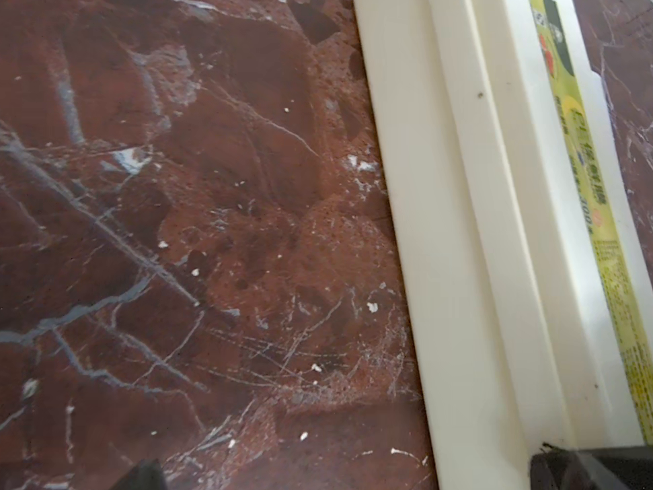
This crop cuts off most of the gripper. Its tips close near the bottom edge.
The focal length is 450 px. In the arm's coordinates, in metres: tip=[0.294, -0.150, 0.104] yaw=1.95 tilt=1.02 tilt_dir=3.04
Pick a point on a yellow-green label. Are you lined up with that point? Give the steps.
Yellow-green label: at (619, 291)
Going straight down, the gripper lands at: (209, 456)
Error right in the image ~ 0.140 m
Error up in the image ~ 0.058 m
Image right, in the arm's axes = (cos(yaw), sin(yaw)) = (cos(1.95), sin(1.95)) = (-0.370, 0.929)
Image up, in the arm's axes = (-sin(yaw), cos(yaw)) = (-0.929, -0.370)
Move = error right * image right + error up * image up = 0.140 * (-0.370, 0.929) + 0.058 * (-0.929, -0.370) = (-0.106, 0.109) m
Goal = tip + move = (0.294, -0.150) + (-0.106, 0.109) = (0.188, -0.041) m
Length of the move = sqrt((-0.106)**2 + 0.109**2) = 0.152 m
Lined up (within 0.02 m)? 0.152 >= 0.02, so no
